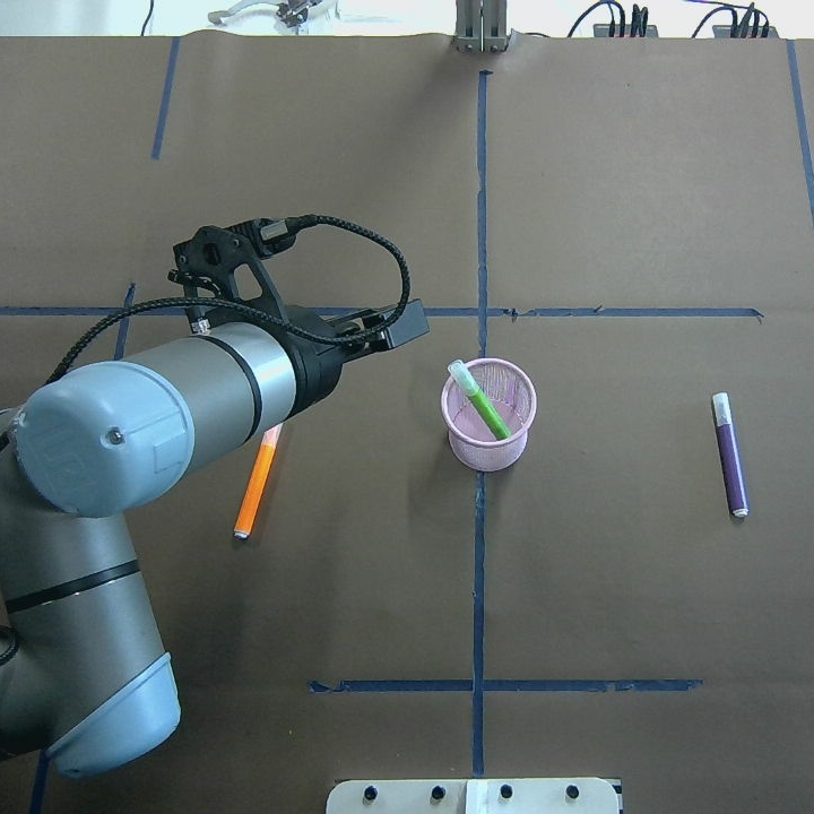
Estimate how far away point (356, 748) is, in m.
0.73
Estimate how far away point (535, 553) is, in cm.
80.3
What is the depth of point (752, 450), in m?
0.84
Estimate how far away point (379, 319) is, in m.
0.57
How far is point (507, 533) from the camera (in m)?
0.81
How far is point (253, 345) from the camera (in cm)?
49.3
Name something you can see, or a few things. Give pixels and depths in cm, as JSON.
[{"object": "black power strip", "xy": [616, 26], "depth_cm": 113.3}, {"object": "aluminium frame post", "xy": [481, 25], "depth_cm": 99.2}]
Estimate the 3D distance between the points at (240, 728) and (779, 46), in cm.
103.0
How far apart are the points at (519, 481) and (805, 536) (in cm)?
29.9
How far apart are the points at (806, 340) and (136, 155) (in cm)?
83.1
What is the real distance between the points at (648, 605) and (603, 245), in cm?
41.3
